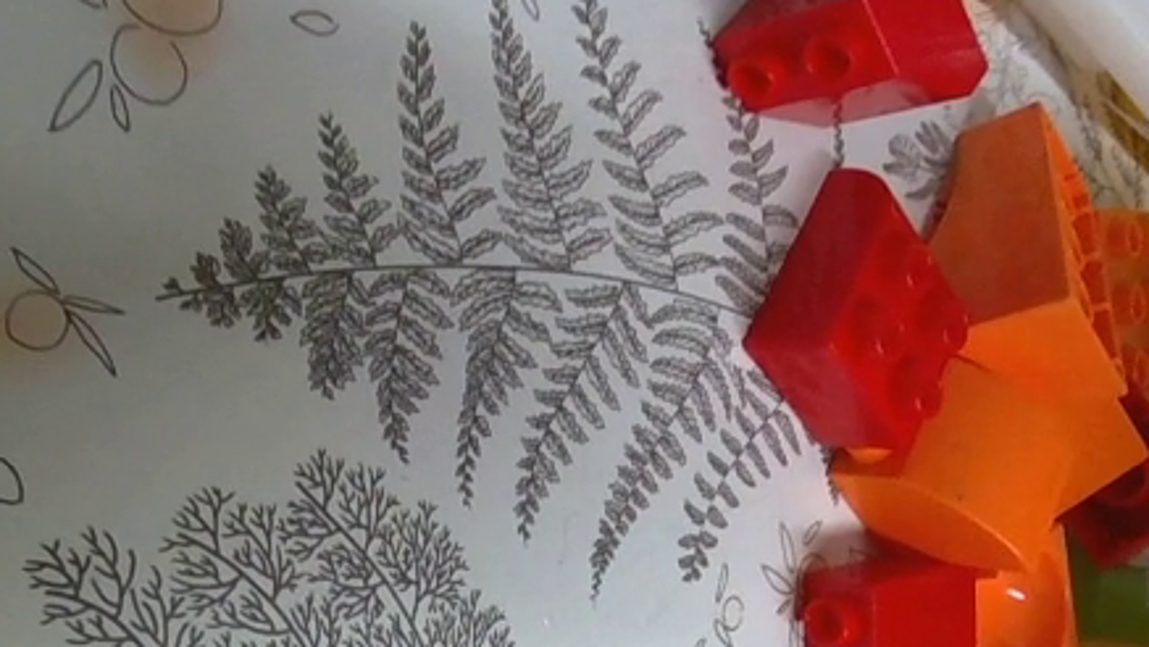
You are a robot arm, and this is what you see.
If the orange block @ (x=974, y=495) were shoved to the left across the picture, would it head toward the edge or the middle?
The middle.
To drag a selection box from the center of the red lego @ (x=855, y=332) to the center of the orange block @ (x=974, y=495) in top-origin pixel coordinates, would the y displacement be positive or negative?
Positive.
